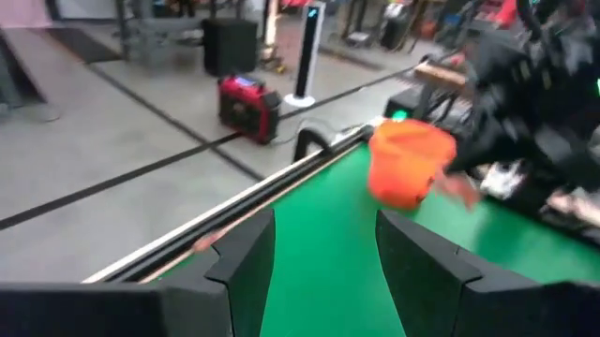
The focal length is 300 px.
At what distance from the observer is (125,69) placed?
316.6cm

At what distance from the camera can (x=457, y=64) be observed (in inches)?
69.27

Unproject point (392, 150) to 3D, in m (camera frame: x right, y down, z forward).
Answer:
(0.147, -0.034, 0.493)

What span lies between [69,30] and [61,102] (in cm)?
235.9

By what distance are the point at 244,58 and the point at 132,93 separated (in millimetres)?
1270

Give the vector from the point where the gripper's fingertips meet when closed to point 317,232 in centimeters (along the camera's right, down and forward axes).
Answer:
(1.4, 7.7, 36.3)

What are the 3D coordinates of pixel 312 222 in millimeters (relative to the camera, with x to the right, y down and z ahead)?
(17, 82, 488)

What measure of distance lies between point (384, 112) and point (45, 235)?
2.121 m

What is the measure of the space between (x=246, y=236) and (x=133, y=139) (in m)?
2.378

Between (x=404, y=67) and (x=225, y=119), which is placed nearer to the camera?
(x=225, y=119)

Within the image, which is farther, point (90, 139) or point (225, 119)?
point (225, 119)

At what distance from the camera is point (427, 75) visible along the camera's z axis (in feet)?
5.129

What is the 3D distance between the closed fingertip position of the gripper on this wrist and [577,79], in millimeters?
256

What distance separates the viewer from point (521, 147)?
27.2 centimetres

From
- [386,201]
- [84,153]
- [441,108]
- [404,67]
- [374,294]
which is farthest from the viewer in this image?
[404,67]

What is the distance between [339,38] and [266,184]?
555.6 centimetres

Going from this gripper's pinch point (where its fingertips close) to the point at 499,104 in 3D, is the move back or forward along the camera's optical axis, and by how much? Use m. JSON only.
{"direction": "forward", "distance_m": 0.167}

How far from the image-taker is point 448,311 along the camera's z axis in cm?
6.4

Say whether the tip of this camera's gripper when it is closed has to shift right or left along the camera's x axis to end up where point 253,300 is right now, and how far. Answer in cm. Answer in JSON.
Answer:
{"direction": "left", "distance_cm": 2.2}

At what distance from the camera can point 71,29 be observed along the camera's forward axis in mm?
4055

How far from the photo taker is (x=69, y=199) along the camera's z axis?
1600 mm

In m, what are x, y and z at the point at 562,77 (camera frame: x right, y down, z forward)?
(0.206, -0.075, 0.238)

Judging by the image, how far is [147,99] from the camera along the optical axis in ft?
8.784

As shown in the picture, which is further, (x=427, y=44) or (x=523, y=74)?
(x=427, y=44)

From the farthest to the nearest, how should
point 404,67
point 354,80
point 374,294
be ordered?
point 404,67, point 354,80, point 374,294

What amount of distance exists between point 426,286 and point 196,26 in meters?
3.839

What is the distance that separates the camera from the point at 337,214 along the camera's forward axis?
0.513m
